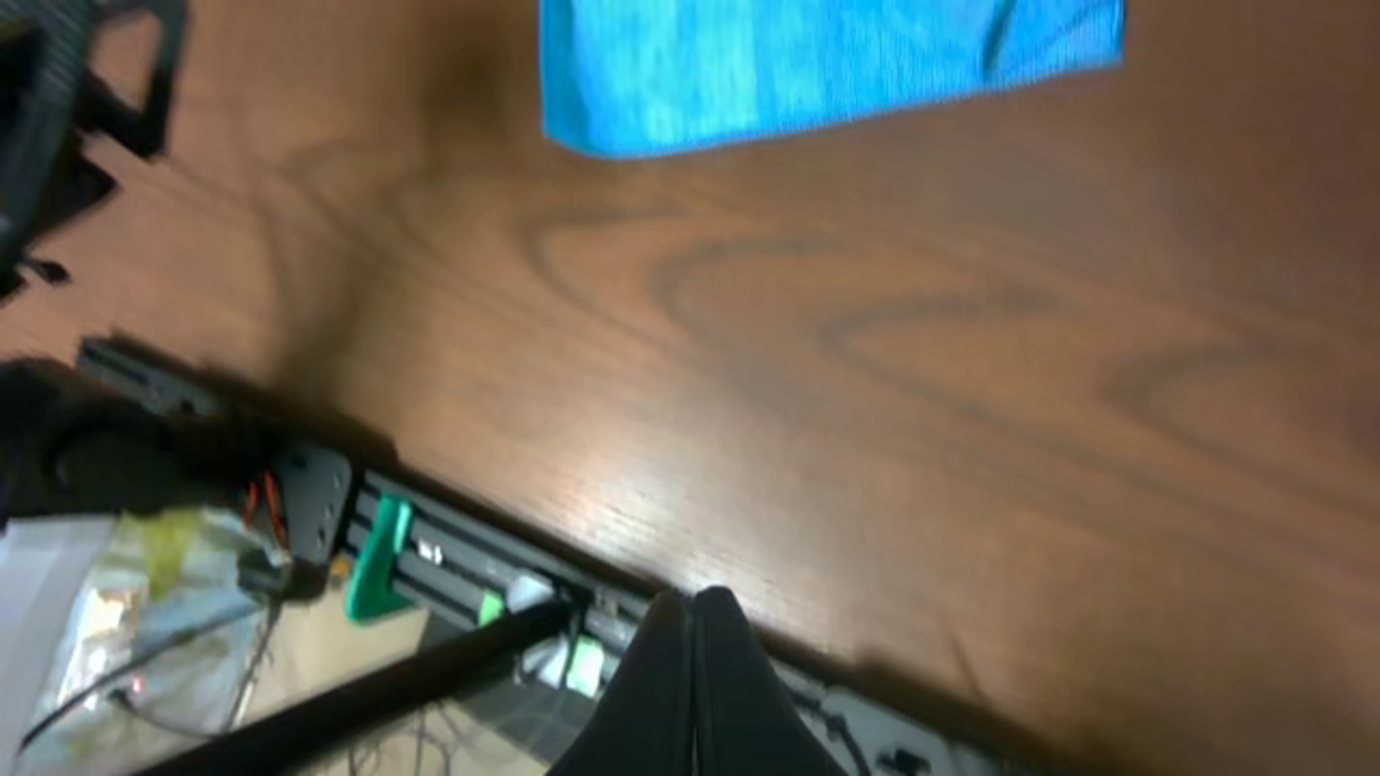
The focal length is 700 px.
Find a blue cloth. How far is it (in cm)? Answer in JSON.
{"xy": [678, 76], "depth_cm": 39.8}
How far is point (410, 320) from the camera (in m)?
0.454
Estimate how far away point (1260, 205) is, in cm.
30.0
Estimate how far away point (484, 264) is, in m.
0.436
